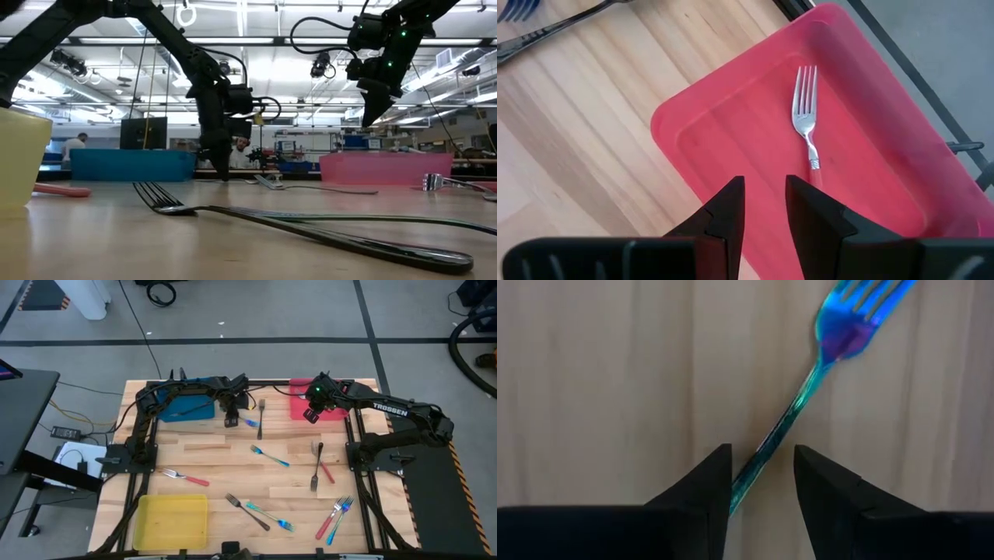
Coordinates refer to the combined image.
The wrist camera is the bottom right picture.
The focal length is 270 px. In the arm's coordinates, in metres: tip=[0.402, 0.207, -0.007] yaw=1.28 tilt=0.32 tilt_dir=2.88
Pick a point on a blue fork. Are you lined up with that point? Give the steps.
Blue fork: pixel (811, 385)
Where the gripper would land: (769, 458)
Error right in the image ≈ 0.017 m
Error up in the image ≈ 0.030 m
Image right, in the arm's axes = (cos(yaw), sin(yaw)) = (cos(1.28), sin(1.28)) = (0.287, 0.958)
Image up, in the arm's axes = (-sin(yaw), cos(yaw)) = (-0.958, 0.287)
Move = error right · image right + error up · image up = 0.017 · (0.287, 0.958) + 0.030 · (-0.958, 0.287) = (-0.024, 0.025) m
New position = tip + move = (0.402, 0.207) + (-0.024, 0.025) = (0.378, 0.232) m
Length of the move = √((-0.024)² + 0.025²) = 0.035 m
Lined up (within 0.02 m)? 0.035 ≥ 0.02, so no
